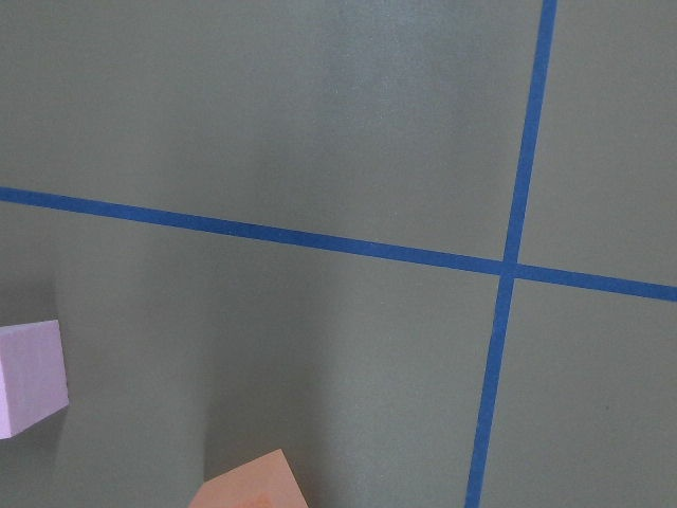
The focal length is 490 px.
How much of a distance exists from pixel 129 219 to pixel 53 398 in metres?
0.129

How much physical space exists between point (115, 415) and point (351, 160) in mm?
244

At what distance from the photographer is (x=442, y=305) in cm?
33.7

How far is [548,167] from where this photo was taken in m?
0.333

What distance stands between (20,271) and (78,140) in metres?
0.102

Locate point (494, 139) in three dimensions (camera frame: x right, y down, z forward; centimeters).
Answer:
(10.7, -7.7, 33.4)

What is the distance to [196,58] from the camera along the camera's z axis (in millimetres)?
339

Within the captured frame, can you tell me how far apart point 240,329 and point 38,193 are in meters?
0.172

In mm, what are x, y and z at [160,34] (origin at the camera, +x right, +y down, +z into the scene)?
(-124, -152, 339)

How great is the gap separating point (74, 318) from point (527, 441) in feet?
1.074

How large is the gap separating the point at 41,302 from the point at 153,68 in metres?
0.182

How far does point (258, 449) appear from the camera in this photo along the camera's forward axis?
0.342 m

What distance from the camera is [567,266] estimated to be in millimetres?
334

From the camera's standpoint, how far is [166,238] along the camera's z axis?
0.341 meters

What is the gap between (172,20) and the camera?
0.339 metres

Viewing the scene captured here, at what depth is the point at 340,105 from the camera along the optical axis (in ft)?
1.105

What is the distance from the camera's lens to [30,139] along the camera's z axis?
1.124 feet

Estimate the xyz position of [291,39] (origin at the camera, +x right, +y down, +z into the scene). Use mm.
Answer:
(-33, -147, 337)
